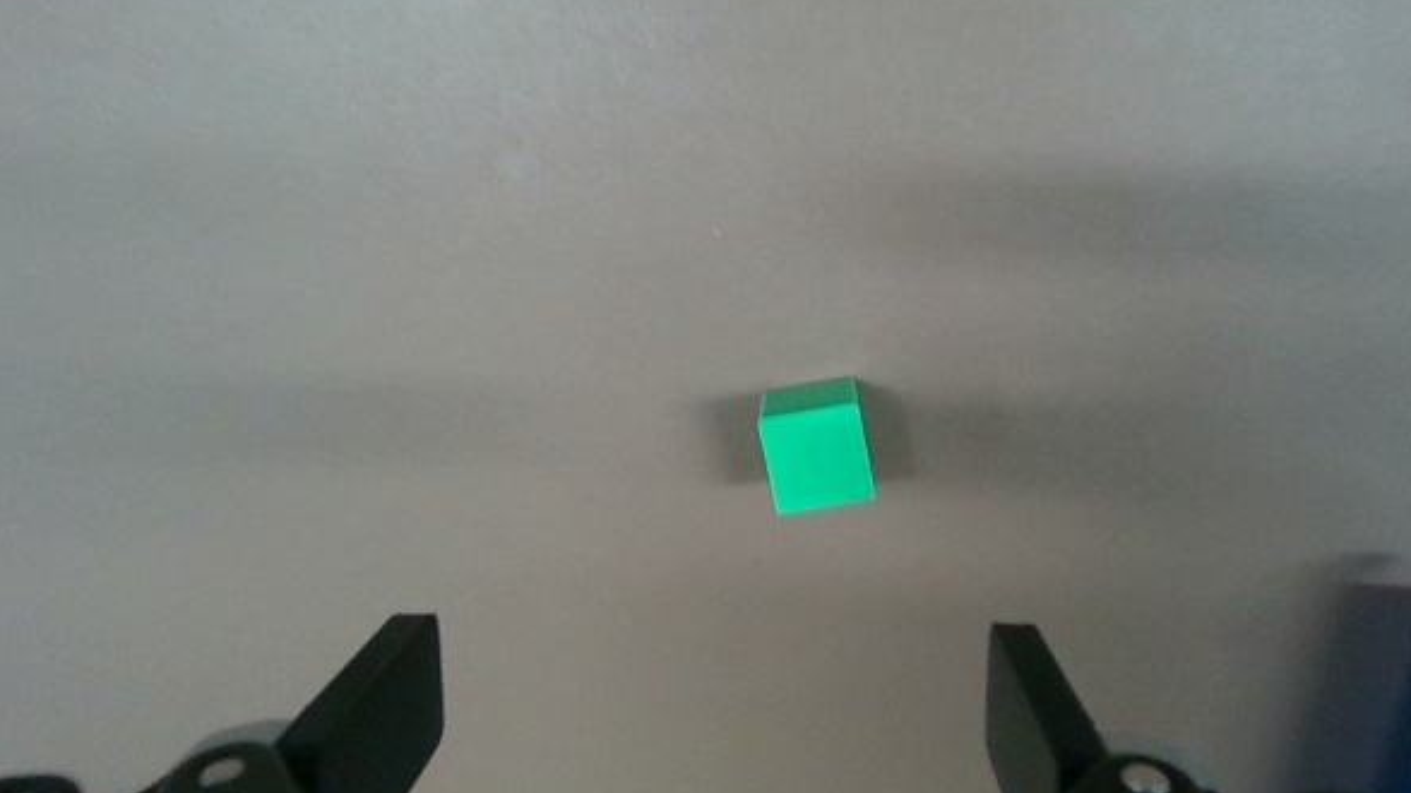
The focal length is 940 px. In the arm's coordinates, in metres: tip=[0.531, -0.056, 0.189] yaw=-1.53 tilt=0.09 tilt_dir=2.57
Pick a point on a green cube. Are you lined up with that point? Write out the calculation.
Green cube: at (811, 424)
Going straight down, the gripper lands at: (766, 441)
Error right in the picture ≈ 0.015 m
Error up in the picture ≈ 0.005 m
Picture right, in the arm's axes = (cos(yaw), sin(yaw)) = (cos(-1.53), sin(-1.53)) = (0.041, -0.999)
Picture up, in the arm's axes = (-sin(yaw), cos(yaw)) = (0.999, 0.041)
Move = error right × picture right + error up × picture up = 0.015 × (0.041, -0.999) + 0.005 × (0.999, 0.041) = (0.006, -0.015) m
Goal = tip + move = (0.531, -0.056) + (0.006, -0.015) = (0.537, -0.071) m
Distance to move = √(0.006² + (-0.015)²) = 0.016 m
Lined up (within 0.02 m)? 0.016 < 0.02, so yes
